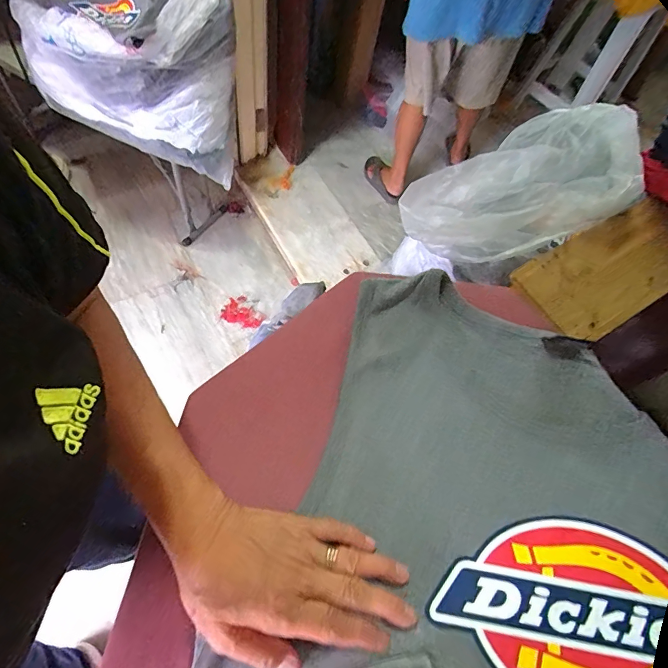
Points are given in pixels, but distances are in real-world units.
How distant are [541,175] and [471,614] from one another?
3.457 ft

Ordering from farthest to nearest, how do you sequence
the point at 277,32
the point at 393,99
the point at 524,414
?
the point at 393,99, the point at 277,32, the point at 524,414

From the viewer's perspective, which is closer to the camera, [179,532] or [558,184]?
[179,532]

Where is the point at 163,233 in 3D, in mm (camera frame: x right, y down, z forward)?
(-608, -359, 1467)

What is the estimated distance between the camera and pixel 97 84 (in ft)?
3.182

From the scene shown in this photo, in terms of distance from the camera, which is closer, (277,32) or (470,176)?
(470,176)

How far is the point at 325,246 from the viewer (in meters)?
1.540

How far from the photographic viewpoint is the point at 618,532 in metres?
0.339

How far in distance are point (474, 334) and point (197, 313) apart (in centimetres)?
111.4

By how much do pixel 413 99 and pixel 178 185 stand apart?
2.744 feet

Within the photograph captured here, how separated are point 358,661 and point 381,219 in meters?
1.451

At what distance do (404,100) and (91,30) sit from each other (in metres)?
0.944

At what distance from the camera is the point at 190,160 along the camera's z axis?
42.90 inches

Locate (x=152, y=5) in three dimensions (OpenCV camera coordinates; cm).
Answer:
(-39.0, -70.6, 88.7)

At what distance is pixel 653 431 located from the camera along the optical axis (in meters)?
0.388

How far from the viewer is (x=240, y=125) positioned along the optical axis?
1484mm

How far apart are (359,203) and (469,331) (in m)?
1.264

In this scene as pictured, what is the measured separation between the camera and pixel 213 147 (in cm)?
111.7

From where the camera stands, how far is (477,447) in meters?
0.382

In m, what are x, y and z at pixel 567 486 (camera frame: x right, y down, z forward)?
(0.203, 0.133, 0.359)

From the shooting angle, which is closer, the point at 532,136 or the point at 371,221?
the point at 532,136

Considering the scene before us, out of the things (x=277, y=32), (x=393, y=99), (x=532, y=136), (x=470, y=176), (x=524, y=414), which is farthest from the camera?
(x=393, y=99)

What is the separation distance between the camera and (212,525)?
29.7cm
